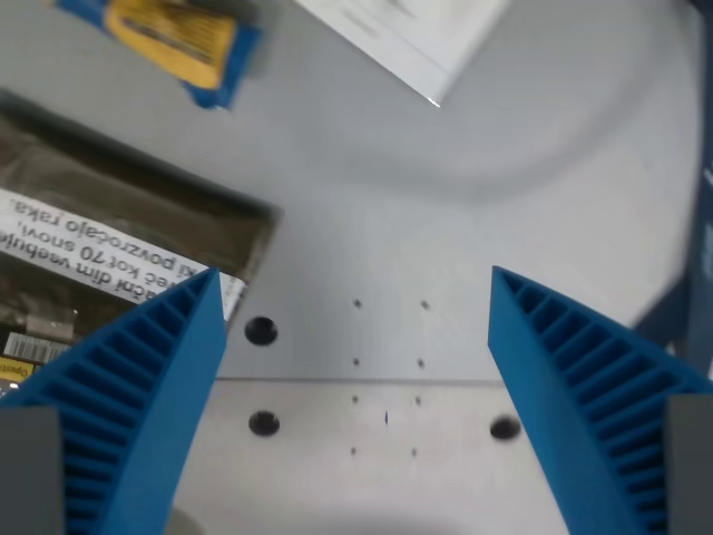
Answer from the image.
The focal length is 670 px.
| depth to the spot at (33, 245) (cm) | 34.1 |
| farther one between the spot at (465, 464) and the spot at (136, 166) | spot at (465, 464) |
| viewer distance to the spot at (6, 370) (cm) | 34.1 |
| the spot at (645, 314) vs the spot at (61, 37) farther | spot at (645, 314) |
| d(the spot at (459, 117), the spot at (33, 245)) (cm) | 22.0 |
| the spot at (459, 117) camera range (cm) | 32.0 |
| the spot at (61, 37) to the spot at (645, 314) straight line (cm) | 31.9 |
| the spot at (6, 370) to the spot at (136, 166) dist (cm) | 12.3 |
